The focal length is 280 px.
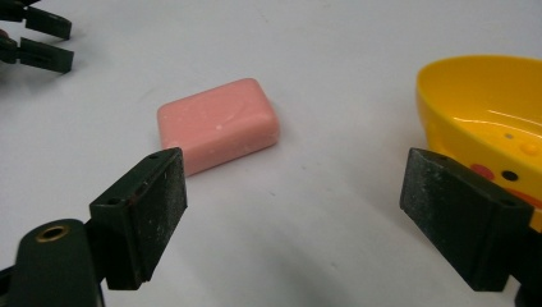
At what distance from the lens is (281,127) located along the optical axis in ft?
0.68

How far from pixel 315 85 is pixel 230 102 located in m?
0.08

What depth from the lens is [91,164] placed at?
206 millimetres

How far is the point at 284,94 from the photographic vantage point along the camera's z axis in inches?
9.05

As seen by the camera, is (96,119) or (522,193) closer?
(522,193)

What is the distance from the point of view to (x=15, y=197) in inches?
7.63

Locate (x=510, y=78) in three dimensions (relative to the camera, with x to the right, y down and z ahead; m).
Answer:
(0.128, -0.040, 0.147)

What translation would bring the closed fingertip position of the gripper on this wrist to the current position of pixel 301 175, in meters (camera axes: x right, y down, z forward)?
(0.011, 0.006, 0.069)

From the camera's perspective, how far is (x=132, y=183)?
0.07m

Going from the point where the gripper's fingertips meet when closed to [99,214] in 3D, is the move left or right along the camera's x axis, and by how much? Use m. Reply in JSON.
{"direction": "left", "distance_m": 0.049}

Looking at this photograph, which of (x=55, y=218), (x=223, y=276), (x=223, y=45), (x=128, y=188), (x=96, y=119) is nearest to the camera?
(x=128, y=188)

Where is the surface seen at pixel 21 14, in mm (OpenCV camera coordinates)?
(-267, -150, 296)

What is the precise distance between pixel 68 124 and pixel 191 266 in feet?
0.58

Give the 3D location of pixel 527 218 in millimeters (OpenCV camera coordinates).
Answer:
(59, 15, 63)

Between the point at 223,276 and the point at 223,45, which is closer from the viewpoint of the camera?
the point at 223,276

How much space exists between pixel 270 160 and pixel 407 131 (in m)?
0.10

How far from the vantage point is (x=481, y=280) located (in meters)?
0.07

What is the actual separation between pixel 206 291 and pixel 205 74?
18.5 cm

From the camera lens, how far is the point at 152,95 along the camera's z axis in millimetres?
247

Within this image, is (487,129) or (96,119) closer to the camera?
(487,129)

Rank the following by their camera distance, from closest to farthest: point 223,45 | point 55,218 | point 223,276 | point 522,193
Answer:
point 522,193 → point 223,276 → point 55,218 → point 223,45

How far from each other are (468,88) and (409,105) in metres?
0.06

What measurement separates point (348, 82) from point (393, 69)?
0.04 m

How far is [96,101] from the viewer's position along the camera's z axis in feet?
0.82

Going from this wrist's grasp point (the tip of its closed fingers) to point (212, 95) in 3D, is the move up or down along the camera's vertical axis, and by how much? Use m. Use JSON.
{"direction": "up", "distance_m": 0.050}

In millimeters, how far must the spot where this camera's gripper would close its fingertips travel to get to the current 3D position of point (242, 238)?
68

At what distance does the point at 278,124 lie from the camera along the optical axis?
0.598 ft
